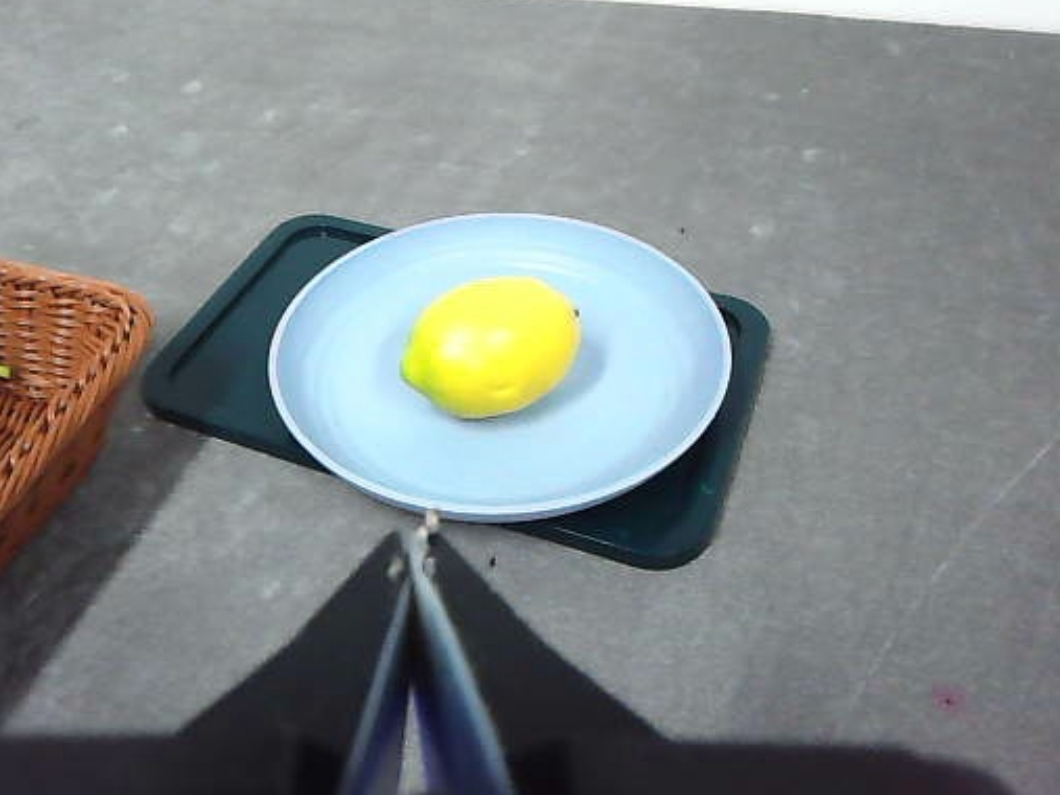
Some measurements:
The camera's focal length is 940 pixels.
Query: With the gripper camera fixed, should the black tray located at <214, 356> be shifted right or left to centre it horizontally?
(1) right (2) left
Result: (1) right
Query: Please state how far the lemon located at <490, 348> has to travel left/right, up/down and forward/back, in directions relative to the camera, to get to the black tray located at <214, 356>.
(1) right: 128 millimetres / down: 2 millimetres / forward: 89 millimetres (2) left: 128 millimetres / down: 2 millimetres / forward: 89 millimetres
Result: (2) left: 128 millimetres / down: 2 millimetres / forward: 89 millimetres
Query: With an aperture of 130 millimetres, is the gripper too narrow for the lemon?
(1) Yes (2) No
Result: (2) No
